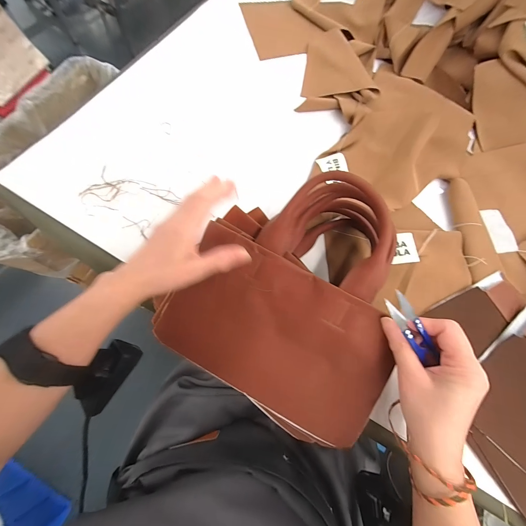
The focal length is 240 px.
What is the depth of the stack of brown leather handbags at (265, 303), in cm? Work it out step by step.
Edges: (333, 170), (334, 448)
Actual size ≈ 30.3 cm
Size in the image = √((334 − 333)² + (448 − 170)²) = 278 px
Distance from the camera = focal length × actual size ÷ size in the image = 240 × 30.3 ÷ 278 = 26.2 cm
